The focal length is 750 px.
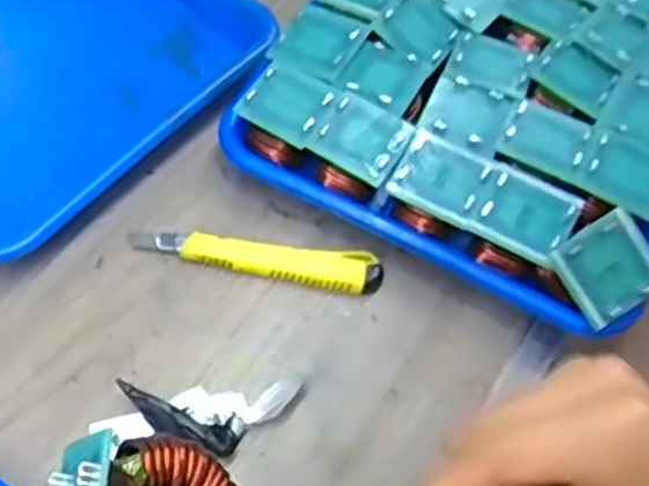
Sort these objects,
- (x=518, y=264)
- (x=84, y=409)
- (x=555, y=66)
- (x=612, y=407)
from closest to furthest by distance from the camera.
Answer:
(x=612, y=407), (x=84, y=409), (x=518, y=264), (x=555, y=66)

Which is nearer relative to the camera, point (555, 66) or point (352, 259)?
point (352, 259)

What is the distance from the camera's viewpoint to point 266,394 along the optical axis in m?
0.374

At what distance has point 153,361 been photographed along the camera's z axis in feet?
1.261

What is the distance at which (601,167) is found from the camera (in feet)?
1.418

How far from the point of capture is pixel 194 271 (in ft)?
1.371

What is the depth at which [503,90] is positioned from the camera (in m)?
0.455

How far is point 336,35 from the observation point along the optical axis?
0.463 meters

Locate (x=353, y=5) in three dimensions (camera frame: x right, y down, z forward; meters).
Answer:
(0.015, -0.145, 0.477)

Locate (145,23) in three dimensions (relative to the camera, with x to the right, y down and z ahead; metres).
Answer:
(-0.125, -0.152, 0.516)

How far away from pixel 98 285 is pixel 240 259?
0.266 feet

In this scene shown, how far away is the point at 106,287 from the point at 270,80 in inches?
5.94

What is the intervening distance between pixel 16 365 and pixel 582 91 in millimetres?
357

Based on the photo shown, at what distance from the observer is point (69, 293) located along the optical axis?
39.9 cm

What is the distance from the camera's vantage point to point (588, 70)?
0.479 meters

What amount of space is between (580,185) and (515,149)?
1.50 inches

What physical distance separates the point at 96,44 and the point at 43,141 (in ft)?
0.305

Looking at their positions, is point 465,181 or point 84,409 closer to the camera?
point 84,409

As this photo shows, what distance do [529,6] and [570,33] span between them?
0.030 m

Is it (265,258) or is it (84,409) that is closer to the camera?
(84,409)

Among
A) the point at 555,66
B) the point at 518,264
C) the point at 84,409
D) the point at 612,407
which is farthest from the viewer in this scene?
the point at 555,66

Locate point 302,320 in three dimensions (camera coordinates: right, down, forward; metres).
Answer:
(-0.013, 0.043, 0.411)

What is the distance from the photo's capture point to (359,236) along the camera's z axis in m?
0.435
